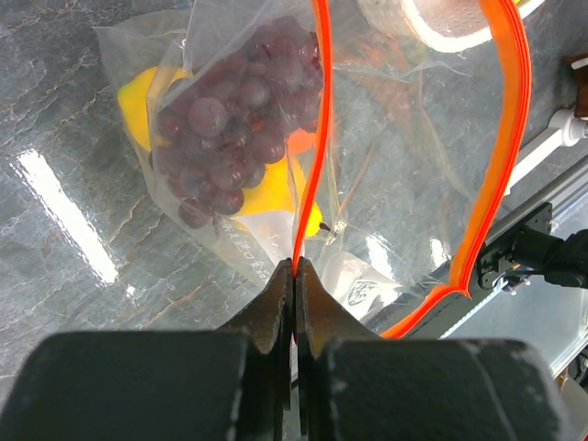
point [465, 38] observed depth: 0.31 m.
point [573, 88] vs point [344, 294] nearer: Point [344, 294].
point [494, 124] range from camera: 0.51 m.
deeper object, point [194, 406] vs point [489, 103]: Point [489, 103].
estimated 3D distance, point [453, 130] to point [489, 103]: 0.07 m.
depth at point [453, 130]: 0.47 m.
